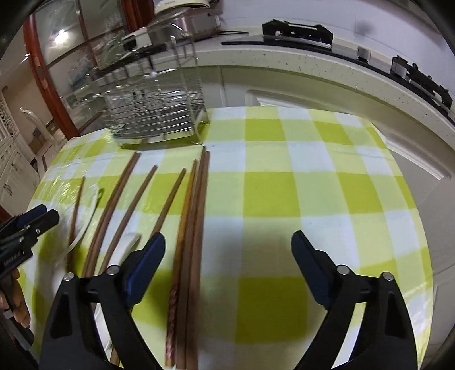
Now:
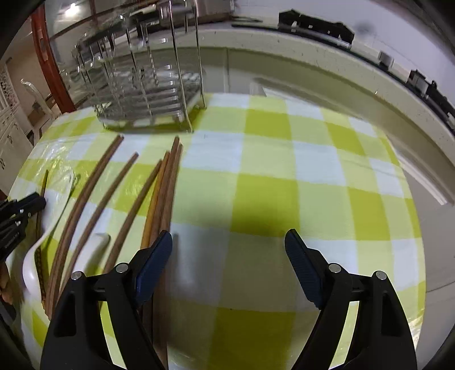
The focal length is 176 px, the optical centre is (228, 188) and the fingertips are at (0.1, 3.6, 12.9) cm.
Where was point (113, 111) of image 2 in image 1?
[129, 132]
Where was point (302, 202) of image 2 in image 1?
[299, 189]
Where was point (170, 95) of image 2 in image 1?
[180, 114]
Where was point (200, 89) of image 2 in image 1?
[203, 106]
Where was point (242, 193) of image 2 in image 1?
[249, 188]
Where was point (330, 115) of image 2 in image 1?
[317, 115]
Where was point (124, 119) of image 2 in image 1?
[139, 137]
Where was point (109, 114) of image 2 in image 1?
[125, 134]
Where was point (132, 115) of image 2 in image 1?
[146, 133]
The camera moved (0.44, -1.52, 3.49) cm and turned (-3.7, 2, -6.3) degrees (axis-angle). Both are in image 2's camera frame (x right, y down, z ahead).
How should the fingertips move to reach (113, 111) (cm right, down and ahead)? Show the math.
In image 1: (129, 132)
Lens distortion: too large to triangulate
Estimated depth ≈ 17.5 cm
Right of the camera ≈ -14.9 cm
Down from the camera ≈ -9.8 cm
Offset = (right, down, depth) - fingertips = (-14.9, -9.8, 17.5) - (0.1, 3.6, 12.9) = (-15.0, -13.4, 4.6) cm
Between the fingers? no
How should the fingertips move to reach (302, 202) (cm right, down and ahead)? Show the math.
In image 1: (299, 189)
Lens distortion: small
Without the rotation = (299, 189) rotated by (3.7, -2, 6.3) degrees = (292, 185)
Parallax in y = 185 - 202 = -17 px
Pixels from centre = 185 - 188 = -3 px
Depth = (focal length · move down - pixels from centre · move ahead) / parallax = (176 · (-1.52) - (-3) · 3.49) / (-17) = (-267.52 - (-10.47)) / (-17) = -257.05 / (-17) = 15.1 cm
Right of the camera ≈ 6.8 cm
Down from the camera ≈ 1.3 cm
Offset = (right, down, depth) - fingertips = (6.8, 1.3, 15.1) - (0.1, 3.6, 12.9) = (6.7, -2.3, 2.2) cm
Between the fingers? no
